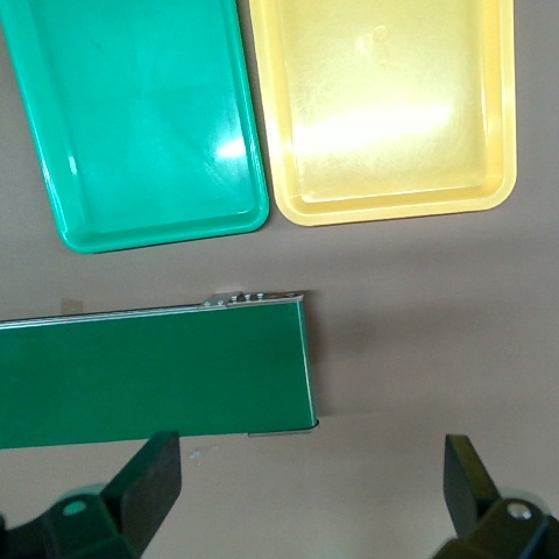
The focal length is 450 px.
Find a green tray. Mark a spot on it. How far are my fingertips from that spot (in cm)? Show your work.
Where the fingertips would meet: at (316, 445), depth ≈ 16.4 cm
Green tray: at (135, 90), depth ≈ 50.9 cm
Ahead = object depth − fingertip depth = 50.9 − 16.4 = 34.5 cm
Right of the fingertips ≈ -22.9 cm
Down from the fingertips ≈ -27.8 cm
Distance = √(ahead² + right² + down²) = √(34.5² + (-22.9)² + (-27.8)²) = 49.9 cm
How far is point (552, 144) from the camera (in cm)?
50.2
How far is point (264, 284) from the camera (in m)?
0.553
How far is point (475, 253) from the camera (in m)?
0.533
